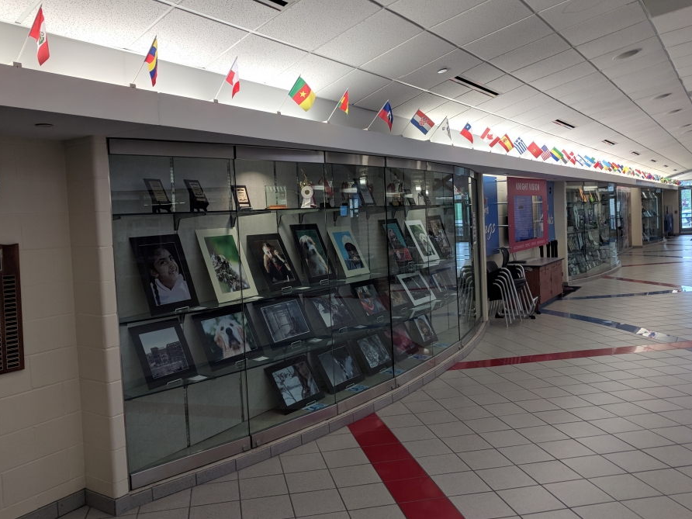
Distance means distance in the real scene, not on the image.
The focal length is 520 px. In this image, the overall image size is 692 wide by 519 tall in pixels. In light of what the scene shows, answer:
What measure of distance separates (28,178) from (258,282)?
170cm

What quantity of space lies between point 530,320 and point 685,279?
6.19 meters

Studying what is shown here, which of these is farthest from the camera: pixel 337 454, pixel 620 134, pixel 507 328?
pixel 620 134

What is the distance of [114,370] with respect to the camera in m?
3.14

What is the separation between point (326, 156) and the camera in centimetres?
443

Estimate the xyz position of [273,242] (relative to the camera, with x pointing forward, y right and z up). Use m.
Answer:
(4.26, -0.59, 0.14)

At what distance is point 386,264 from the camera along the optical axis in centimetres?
526

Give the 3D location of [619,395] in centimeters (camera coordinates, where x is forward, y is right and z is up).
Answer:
(479, 251, -125)

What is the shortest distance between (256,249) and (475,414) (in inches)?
92.1

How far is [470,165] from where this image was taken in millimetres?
6850

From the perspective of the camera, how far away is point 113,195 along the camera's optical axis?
3172mm

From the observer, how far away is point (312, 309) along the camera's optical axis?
4.46 meters

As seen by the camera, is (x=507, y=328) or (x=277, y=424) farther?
(x=507, y=328)

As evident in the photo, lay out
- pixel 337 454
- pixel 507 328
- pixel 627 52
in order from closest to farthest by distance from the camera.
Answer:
pixel 337 454 < pixel 627 52 < pixel 507 328

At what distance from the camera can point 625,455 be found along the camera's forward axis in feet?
11.8

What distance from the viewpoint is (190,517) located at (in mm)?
3044

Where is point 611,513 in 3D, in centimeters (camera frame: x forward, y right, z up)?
(289, 147, -141)

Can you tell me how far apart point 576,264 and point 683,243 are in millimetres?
13507

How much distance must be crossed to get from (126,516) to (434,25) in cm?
387

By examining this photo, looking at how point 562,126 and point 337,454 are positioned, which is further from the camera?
point 562,126

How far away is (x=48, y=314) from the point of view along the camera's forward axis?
10.3ft

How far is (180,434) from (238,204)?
1667 millimetres

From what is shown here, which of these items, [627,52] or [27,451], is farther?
[627,52]
